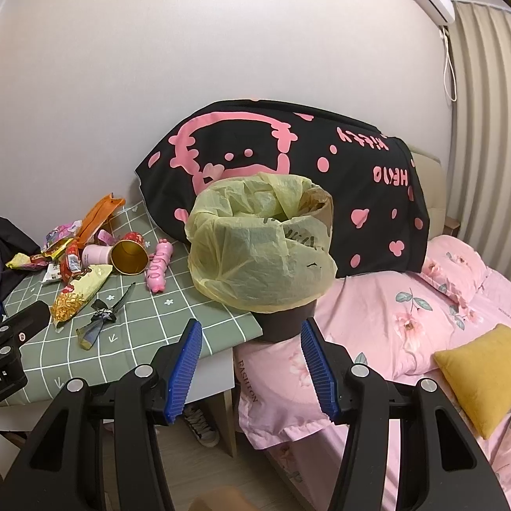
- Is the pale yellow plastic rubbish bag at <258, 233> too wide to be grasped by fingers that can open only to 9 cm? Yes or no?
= yes
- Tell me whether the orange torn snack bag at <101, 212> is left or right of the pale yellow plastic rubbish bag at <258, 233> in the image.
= left
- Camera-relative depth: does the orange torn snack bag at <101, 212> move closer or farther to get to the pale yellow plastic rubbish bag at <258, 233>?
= closer
